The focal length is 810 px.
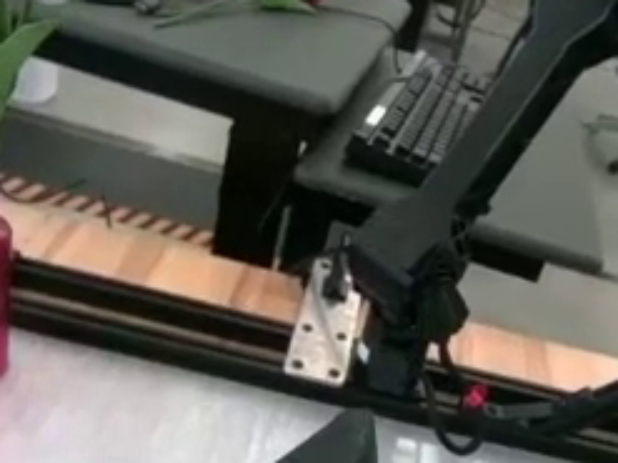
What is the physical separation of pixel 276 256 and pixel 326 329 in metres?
0.25

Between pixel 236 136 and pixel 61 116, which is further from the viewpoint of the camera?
pixel 61 116

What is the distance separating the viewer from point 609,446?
64.2 centimetres

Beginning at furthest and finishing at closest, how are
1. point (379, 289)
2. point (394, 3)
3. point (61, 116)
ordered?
point (61, 116), point (394, 3), point (379, 289)

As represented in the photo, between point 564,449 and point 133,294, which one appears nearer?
point 564,449

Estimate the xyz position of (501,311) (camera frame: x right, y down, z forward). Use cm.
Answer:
(61.6, 25.4, 252.1)

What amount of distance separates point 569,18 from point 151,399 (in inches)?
15.96

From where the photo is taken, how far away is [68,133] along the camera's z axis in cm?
302.7

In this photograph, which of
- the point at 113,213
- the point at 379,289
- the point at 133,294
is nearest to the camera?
the point at 379,289

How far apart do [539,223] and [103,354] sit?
0.50 meters

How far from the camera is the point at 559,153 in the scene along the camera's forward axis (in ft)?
3.74

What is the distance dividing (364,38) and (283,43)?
6.00 inches

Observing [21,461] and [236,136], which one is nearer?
[21,461]

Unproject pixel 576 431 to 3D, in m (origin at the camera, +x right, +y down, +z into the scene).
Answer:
(0.225, 0.168, 0.648)

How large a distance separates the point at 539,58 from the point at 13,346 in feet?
1.45

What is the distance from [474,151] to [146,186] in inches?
90.90

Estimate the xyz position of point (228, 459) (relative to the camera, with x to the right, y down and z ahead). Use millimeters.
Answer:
(-55, 162, 578)

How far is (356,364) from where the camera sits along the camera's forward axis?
2.213 feet

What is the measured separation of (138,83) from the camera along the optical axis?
2.964ft

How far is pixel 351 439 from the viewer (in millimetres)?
93

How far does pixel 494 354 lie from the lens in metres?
0.75

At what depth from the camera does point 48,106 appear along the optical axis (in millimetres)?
3201

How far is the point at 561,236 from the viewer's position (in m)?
0.89
